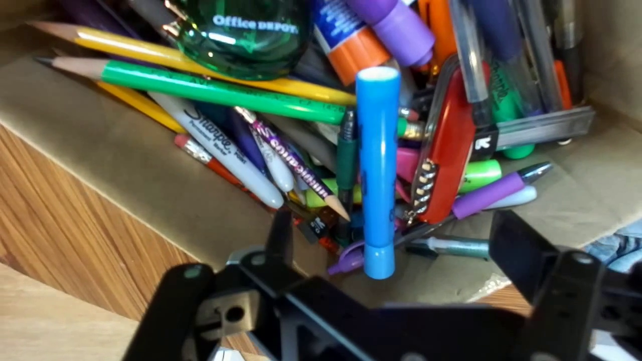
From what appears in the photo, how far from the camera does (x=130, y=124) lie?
0.162 meters

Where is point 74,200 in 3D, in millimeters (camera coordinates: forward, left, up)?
(265, 179, -13)

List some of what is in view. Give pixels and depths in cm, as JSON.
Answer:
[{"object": "green bottle", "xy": [245, 38], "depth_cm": 13.8}, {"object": "red pocket knife", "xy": [449, 151], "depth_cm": 17.5}, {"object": "bright blue marker", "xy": [378, 165], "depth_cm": 16.7}, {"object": "cardboard box", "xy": [151, 165], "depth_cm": 16.0}]

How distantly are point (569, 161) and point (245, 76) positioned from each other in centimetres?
17.4

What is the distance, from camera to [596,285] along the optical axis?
0.320 ft

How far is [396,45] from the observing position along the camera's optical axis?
0.499 feet

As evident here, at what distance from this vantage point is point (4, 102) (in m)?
0.121

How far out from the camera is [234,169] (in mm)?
188

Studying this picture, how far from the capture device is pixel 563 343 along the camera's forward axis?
74 millimetres

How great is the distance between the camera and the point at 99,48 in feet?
0.452

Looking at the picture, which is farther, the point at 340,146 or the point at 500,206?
the point at 500,206

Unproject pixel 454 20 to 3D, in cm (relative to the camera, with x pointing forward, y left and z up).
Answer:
(14.0, -5.0, 6.2)

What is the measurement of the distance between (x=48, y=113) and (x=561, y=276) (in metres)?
0.174

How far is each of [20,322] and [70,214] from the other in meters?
2.101

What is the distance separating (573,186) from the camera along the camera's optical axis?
18.9 cm

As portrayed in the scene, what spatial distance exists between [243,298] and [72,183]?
21.2 cm

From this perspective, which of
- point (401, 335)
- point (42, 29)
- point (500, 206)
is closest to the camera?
point (401, 335)
